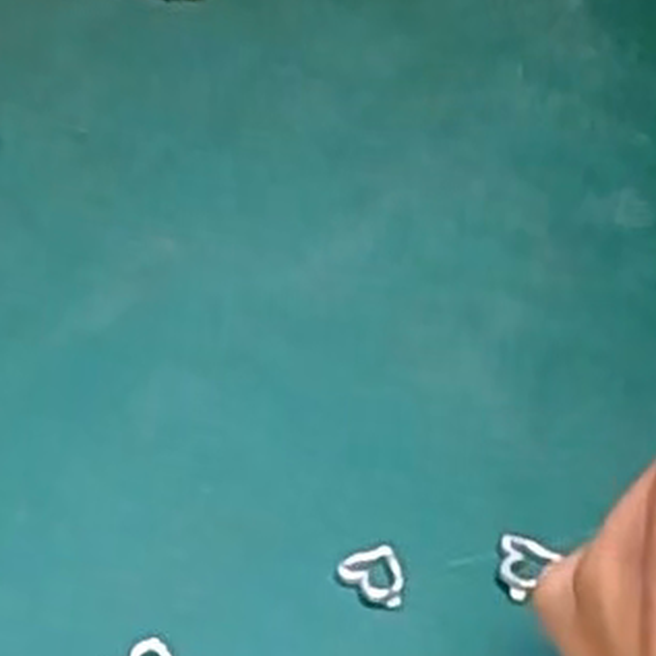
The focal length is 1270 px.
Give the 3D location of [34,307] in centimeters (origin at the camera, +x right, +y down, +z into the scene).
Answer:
(-8.7, -0.6, 37.1)

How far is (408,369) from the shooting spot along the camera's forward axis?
35.6 centimetres

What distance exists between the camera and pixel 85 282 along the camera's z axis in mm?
379

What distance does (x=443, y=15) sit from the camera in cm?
49.1

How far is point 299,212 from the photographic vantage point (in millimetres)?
399

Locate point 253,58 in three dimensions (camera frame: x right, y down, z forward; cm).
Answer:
(-2.7, -9.9, 45.9)

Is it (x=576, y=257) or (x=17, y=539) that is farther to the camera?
(x=576, y=257)

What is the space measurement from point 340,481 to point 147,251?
0.343 feet

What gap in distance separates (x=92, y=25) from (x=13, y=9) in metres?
0.036

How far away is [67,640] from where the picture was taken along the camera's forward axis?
29.3 cm

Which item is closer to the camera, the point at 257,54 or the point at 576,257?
the point at 576,257

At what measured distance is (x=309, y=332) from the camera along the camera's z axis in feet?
1.191

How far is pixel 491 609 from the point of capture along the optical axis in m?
0.301

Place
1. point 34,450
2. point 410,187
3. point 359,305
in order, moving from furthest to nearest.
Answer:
point 410,187, point 359,305, point 34,450

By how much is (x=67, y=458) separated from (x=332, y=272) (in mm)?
99

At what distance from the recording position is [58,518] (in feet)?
1.045

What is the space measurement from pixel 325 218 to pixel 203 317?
5.7cm

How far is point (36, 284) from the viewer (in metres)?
0.378

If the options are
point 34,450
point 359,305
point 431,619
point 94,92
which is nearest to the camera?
point 431,619

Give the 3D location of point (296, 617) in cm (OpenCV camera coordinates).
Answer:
(-0.7, 6.7, 29.7)

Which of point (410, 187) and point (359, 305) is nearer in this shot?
point (359, 305)

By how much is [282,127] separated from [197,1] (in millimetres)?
88

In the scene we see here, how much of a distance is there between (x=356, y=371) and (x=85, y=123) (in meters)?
0.150
